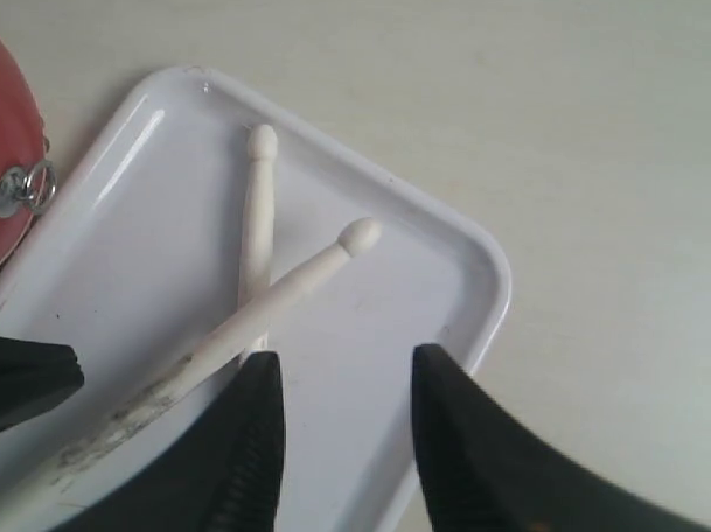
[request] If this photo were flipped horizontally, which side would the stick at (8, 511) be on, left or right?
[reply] right
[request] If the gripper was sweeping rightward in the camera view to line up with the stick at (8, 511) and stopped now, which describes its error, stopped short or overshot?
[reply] overshot
